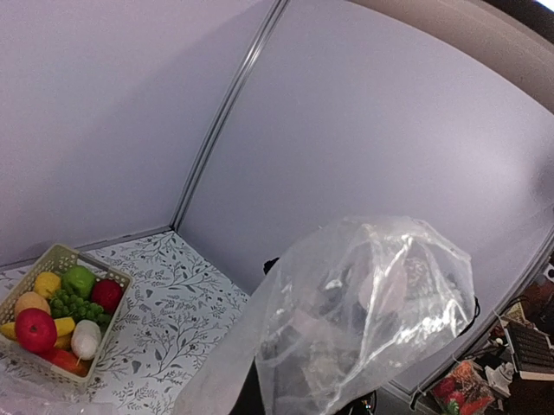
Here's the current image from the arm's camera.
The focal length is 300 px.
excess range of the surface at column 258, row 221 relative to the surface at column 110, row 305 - 390 millimeters
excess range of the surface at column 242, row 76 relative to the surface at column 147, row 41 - 330 millimeters
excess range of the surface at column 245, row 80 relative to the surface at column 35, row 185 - 396 millimeters
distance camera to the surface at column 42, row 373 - 339 millimeters
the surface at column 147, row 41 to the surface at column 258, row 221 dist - 602 millimeters
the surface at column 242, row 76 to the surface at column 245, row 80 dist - 18 millimeters
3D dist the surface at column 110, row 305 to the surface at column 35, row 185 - 305 millimeters
